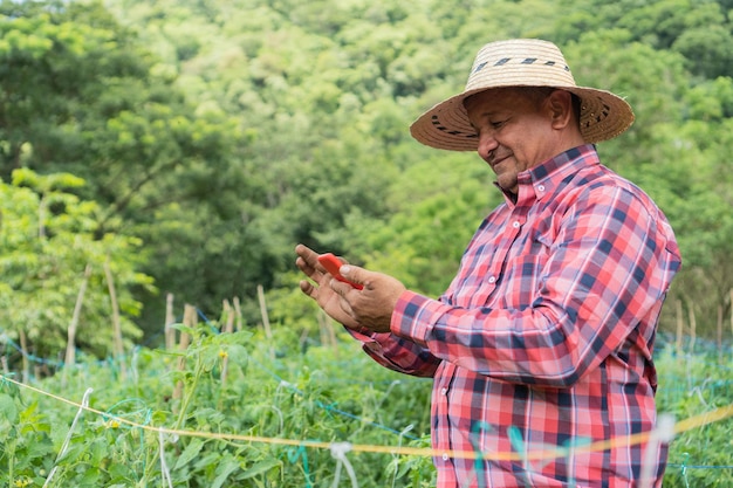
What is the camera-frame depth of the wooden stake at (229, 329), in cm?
326.2
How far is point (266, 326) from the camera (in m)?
4.33
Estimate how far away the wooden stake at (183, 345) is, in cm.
316.0
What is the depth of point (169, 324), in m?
5.57
